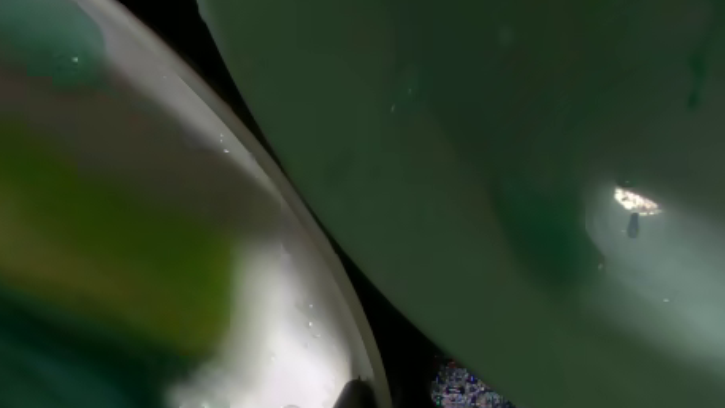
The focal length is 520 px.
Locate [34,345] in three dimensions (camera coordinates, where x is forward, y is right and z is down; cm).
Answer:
(12.4, -7.9, 3.4)

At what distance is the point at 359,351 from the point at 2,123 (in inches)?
3.40

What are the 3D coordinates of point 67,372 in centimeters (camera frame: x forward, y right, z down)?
(12.5, -7.2, 4.1)

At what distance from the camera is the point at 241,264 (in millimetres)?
111

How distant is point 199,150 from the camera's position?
10.5 centimetres

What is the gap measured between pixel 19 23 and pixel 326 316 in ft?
0.267

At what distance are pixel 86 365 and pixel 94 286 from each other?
0.074ft

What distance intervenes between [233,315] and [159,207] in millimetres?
28

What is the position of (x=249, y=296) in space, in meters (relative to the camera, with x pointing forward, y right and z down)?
(0.113, -0.025, 0.020)

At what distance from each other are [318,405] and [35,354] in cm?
7.1

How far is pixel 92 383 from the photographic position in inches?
4.94

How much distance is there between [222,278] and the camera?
0.371 ft

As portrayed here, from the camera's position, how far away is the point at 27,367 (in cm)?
12.6

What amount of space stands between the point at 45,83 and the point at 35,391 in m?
0.077

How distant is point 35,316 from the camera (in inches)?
4.77

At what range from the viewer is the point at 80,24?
0.098 metres

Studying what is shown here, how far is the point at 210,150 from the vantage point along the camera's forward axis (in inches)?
4.12

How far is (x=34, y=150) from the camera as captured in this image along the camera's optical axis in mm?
108
